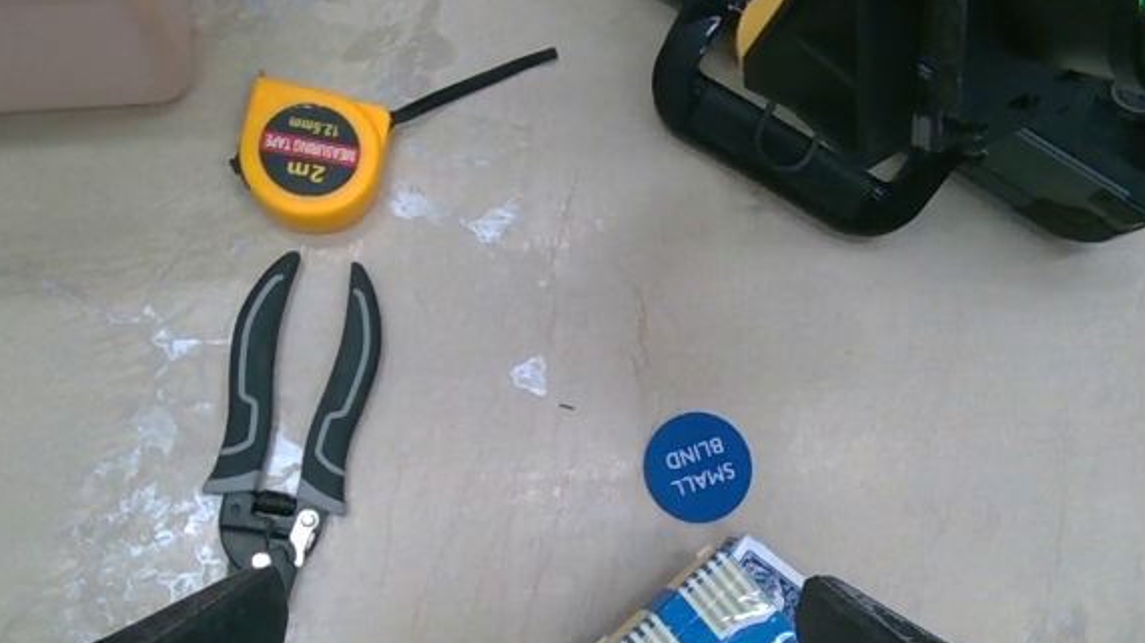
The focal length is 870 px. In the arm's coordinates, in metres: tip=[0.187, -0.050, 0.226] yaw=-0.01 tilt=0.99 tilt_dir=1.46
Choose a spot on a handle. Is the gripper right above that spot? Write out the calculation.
Handle: at (237, 475)
Spot straight below the gripper: (479, 575)
Error right in the image ≈ -0.098 m
Error up in the image ≈ 0.039 m
Image right, in the arm's axes = (cos(yaw), sin(yaw)) = (cos(-0.01), sin(-0.01)) = (1.000, -0.010)
Image up, in the arm's axes = (-sin(yaw), cos(yaw)) = (0.010, 1.000)
Move = error right × image right + error up × image up = -0.098 × (1.000, -0.010) + 0.039 × (0.010, 1.000) = (-0.098, 0.040) m
New position = tip + move = (0.187, -0.050) + (-0.098, 0.040) = (0.089, -0.010) m
Length of the move = √((-0.098)² + 0.040²) = 0.106 m
Lined up (within 0.02 m)? 0.106 ≥ 0.02, so no
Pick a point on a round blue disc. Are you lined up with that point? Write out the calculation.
Round blue disc: at (698, 469)
Spot straight below the gripper: (479, 575)
Error right in the image ≈ 0.095 m
Error up in the image ≈ 0.047 m
Image right, in the arm's axes = (cos(yaw), sin(yaw)) = (cos(-0.01), sin(-0.01)) = (1.000, -0.010)
Image up, in the arm's axes = (-sin(yaw), cos(yaw)) = (0.010, 1.000)
Move = error right × image right + error up × image up = 0.095 × (1.000, -0.010) + 0.047 × (0.010, 1.000) = (0.095, 0.046) m
New position = tip + move = (0.187, -0.050) + (0.095, 0.046) = (0.282, -0.004) m
Length of the move = √(0.095² + 0.046²) = 0.106 m
Lined up (within 0.02 m)? 0.106 ≥ 0.02, so no
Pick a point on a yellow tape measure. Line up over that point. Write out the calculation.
Yellow tape measure: at (313, 135)
Spot straight below the gripper: (479, 575)
Error right in the image ≈ -0.074 m
Error up in the image ≈ 0.178 m
Image right, in the arm's axes = (cos(yaw), sin(yaw)) = (cos(-0.01), sin(-0.01)) = (1.000, -0.010)
Image up, in the arm's axes = (-sin(yaw), cos(yaw)) = (0.010, 1.000)
Move = error right × image right + error up × image up = -0.074 × (1.000, -0.010) + 0.178 × (0.010, 1.000) = (-0.072, 0.179) m
New position = tip + move = (0.187, -0.050) + (-0.072, 0.179) = (0.115, 0.129) m
Length of the move = √((-0.072)² + 0.179²) = 0.193 m
Lined up before moving (within 0.02 m)? 0.193 ≥ 0.02, so no
